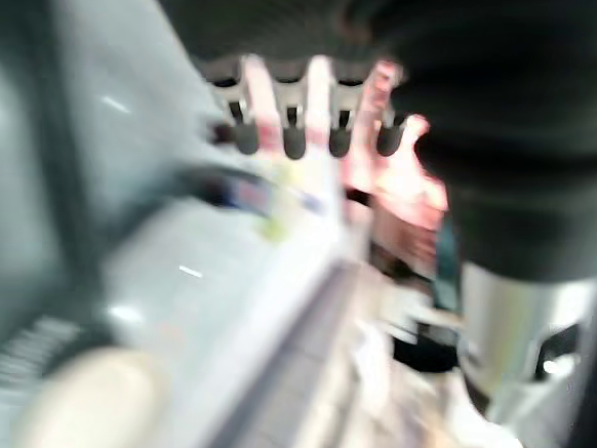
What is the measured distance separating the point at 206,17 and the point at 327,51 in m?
0.03

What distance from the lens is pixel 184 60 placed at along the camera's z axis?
505 millimetres

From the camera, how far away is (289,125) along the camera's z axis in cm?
16.5

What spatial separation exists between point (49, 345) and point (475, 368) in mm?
447

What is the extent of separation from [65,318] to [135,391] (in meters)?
0.14

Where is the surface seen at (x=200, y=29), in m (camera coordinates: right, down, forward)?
(-0.021, -0.041, 0.073)

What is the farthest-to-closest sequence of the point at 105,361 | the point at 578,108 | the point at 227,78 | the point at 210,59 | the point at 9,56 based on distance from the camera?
the point at 105,361 → the point at 9,56 → the point at 227,78 → the point at 210,59 → the point at 578,108

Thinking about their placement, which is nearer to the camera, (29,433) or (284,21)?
(284,21)

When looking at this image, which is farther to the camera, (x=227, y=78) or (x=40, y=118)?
(x=40, y=118)

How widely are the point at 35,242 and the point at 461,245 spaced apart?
16.52 inches

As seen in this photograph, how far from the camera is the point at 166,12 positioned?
2.73 inches

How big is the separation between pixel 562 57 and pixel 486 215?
2.3 cm

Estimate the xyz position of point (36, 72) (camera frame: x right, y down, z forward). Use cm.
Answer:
(-26.0, -15.0, 34.2)

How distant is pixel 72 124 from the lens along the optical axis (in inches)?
14.78

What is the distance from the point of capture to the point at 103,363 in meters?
0.41

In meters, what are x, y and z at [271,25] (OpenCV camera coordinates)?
(-0.005, -0.039, 0.066)

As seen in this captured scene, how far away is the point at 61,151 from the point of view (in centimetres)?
36.7

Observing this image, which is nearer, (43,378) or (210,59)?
(210,59)

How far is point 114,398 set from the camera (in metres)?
0.42

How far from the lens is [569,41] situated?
0.04 m

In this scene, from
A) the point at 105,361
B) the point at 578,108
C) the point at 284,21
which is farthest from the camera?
the point at 105,361

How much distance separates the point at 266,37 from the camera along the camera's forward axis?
70mm

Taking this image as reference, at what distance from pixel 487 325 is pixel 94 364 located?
1.572 feet
